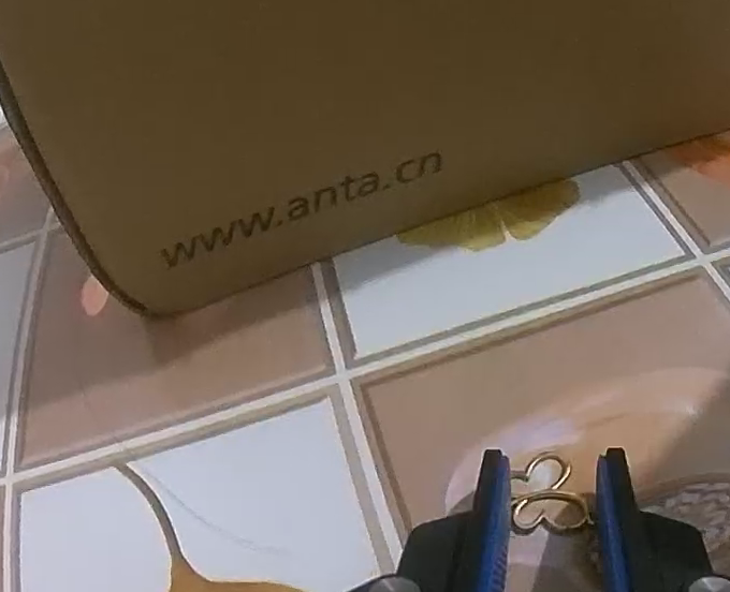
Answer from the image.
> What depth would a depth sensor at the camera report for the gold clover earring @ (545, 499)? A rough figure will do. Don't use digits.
twelve centimetres
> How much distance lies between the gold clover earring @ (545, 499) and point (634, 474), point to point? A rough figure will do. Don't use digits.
two centimetres
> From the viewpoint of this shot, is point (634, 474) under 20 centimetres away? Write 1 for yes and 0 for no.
1
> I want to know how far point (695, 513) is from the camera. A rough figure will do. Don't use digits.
eleven centimetres
